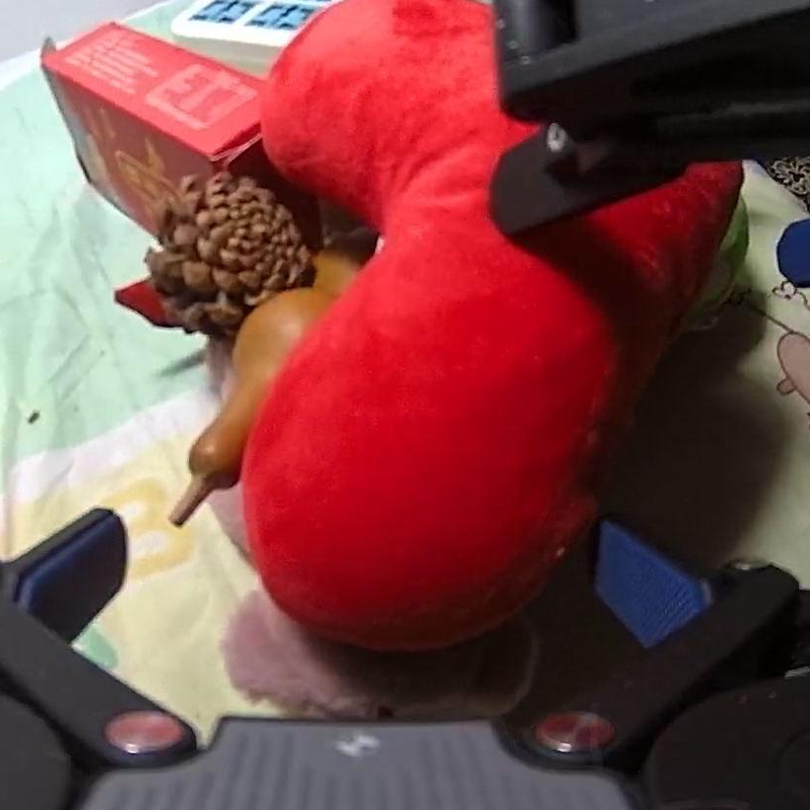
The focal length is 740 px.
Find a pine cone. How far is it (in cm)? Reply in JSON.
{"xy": [234, 252], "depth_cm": 20.9}
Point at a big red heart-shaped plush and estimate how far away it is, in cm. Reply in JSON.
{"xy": [440, 356], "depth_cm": 13.6}
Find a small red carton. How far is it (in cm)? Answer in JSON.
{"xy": [145, 109], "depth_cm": 24.8}
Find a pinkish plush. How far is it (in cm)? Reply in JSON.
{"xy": [303, 656], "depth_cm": 15.4}
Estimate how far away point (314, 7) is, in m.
0.373
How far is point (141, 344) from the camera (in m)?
0.280
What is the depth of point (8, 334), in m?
0.290
